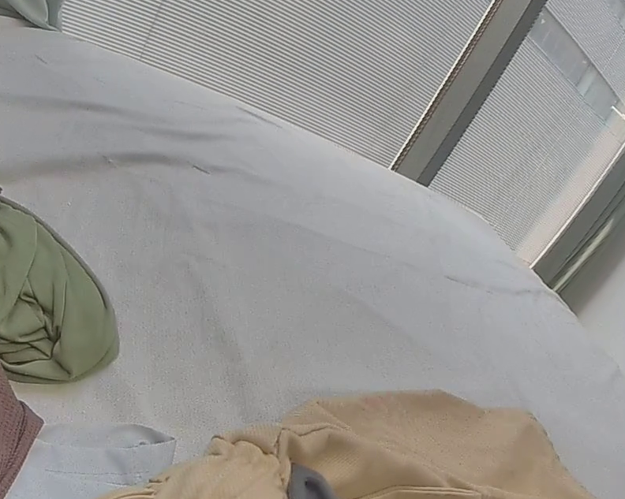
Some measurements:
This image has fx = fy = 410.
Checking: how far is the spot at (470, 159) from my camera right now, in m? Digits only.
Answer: 1.540
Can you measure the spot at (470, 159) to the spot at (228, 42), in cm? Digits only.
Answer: 99.3
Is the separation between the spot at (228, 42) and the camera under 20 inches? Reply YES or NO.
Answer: NO
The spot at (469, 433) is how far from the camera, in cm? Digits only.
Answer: 31.8
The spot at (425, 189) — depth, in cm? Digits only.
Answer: 146.0
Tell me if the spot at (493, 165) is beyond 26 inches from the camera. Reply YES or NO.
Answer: YES
